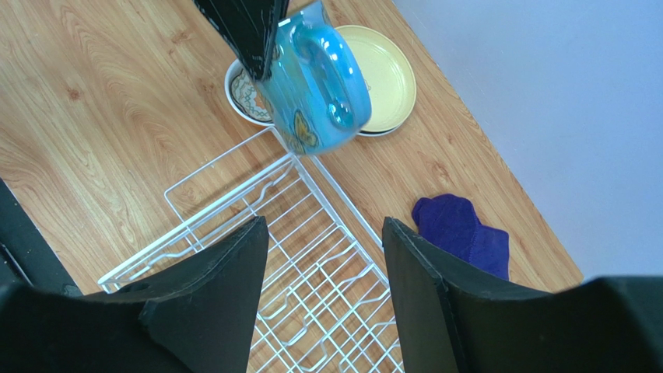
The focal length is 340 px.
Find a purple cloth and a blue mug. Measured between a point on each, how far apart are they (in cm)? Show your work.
Purple cloth: pixel (452, 228), depth: about 56.7 cm
Blue mug: pixel (313, 91), depth: about 24.8 cm
Gap across the image: about 26.5 cm
Depth gap = 56.7 - 24.8 = 31.9 cm
Total distance = sqrt(gap across the image^2 + depth gap^2) = sqrt(26.5^2 + 31.9^2) = 41.5 cm
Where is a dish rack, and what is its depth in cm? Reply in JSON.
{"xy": [325, 322], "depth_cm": 48.3}
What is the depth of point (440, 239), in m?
0.560
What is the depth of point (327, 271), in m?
0.503
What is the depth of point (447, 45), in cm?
64.5
